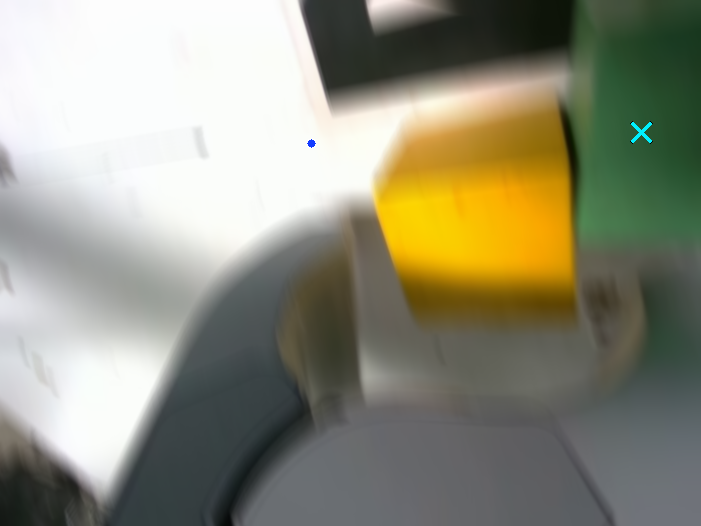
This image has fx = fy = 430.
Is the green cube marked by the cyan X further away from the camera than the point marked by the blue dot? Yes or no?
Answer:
No
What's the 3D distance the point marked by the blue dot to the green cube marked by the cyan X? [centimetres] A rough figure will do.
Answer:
Between the point marked by the blue dot and the green cube marked by the cyan X, the distance is 9 cm.
